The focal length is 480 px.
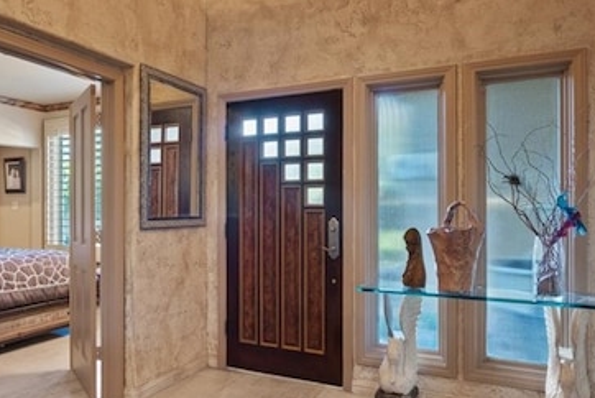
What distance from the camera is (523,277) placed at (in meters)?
3.05

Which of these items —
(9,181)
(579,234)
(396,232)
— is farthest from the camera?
(9,181)

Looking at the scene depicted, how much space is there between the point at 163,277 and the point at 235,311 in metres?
0.70

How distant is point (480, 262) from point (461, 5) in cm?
160

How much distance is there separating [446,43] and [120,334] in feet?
9.19

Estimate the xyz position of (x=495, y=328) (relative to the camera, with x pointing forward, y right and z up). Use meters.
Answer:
(3.10, 1.23, -0.82)

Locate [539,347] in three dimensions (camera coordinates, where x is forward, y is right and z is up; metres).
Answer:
(3.01, 1.45, -0.91)

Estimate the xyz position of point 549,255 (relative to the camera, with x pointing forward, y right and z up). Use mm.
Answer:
(2589, 1280, -301)

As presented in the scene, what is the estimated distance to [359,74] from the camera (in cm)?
337

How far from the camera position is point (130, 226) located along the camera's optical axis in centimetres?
305

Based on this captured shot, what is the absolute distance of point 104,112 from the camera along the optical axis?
10.1ft

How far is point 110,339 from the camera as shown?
9.78 ft

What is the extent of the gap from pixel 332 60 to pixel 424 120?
0.77 m

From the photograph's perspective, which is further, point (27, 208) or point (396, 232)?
point (27, 208)

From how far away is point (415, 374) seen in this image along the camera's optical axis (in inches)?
115

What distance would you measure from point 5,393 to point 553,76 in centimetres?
407

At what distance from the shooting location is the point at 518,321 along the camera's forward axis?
3062 millimetres

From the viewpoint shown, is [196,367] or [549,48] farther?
[196,367]

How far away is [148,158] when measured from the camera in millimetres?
3179

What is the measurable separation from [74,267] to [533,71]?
334 centimetres

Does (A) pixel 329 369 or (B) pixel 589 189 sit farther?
(A) pixel 329 369

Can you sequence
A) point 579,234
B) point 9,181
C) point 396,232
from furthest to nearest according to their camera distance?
1. point 9,181
2. point 396,232
3. point 579,234

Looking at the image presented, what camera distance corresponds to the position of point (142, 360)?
3071mm
